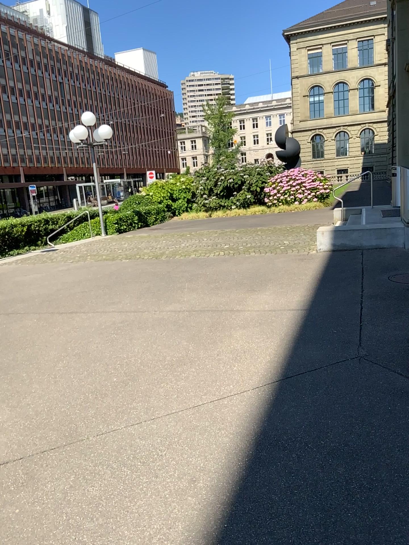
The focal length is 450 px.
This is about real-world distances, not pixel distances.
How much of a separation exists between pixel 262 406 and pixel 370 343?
1.41m

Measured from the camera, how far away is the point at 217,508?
2.16 meters

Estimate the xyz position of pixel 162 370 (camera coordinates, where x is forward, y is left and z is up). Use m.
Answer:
(3.80, 0.35, -0.87)

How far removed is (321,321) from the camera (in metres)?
4.63

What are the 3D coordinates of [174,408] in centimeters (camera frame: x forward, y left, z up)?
(313, 20, -98)

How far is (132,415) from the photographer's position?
3.08 meters

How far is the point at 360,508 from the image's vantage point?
207 centimetres

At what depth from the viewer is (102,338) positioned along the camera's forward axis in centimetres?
477

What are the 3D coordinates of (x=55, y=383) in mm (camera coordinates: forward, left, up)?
(3707, 1208, -952)

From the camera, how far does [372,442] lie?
253 cm

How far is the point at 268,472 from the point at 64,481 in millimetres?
1103

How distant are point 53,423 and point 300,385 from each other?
174 cm

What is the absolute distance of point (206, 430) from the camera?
112 inches

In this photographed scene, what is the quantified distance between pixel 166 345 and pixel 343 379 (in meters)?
1.76

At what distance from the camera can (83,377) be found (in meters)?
3.78

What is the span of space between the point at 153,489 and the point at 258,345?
2.04m

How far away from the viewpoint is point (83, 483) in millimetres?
2434

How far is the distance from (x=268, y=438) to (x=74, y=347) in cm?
254
